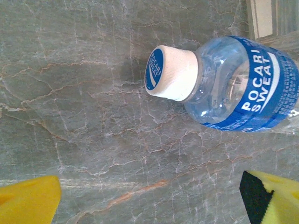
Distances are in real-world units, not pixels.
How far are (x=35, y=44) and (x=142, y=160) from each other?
111mm

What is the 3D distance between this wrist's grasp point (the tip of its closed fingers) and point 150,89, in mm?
50

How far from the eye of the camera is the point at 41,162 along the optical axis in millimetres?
122

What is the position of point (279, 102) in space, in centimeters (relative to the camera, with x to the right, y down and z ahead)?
(7.8, -0.6, 10.8)

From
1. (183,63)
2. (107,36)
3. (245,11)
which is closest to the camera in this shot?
(183,63)

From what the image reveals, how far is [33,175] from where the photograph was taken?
121 mm

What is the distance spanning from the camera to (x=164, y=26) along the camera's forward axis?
139 millimetres

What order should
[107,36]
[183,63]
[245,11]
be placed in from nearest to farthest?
[183,63], [107,36], [245,11]

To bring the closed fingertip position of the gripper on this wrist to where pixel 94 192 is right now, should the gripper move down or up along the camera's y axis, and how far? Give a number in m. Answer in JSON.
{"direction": "down", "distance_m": 0.027}

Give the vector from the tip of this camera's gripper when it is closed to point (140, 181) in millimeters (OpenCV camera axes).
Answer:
(-7, 24, 62)

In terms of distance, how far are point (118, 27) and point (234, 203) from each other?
0.22m

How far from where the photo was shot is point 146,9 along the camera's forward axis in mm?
131

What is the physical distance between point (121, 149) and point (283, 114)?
11.2 centimetres

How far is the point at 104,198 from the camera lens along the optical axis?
14.5 centimetres

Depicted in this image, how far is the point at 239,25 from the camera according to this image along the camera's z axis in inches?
6.56

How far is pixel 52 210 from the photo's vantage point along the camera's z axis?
8.9 cm

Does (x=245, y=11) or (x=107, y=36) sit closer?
(x=107, y=36)

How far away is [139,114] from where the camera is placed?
14.4 cm

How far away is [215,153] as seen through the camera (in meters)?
0.18

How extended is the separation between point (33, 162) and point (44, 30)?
0.08 metres

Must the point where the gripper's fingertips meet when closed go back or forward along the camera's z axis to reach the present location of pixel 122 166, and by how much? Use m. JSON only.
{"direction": "forward", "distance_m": 0.052}

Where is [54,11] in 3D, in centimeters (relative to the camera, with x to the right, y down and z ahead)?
(-5.6, -6.1, 11.0)

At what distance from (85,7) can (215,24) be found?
0.349 feet

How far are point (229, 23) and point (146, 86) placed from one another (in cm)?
10.6

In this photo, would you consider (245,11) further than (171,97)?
Yes

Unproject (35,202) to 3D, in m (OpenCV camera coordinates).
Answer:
(-0.047, 0.038, 0.077)
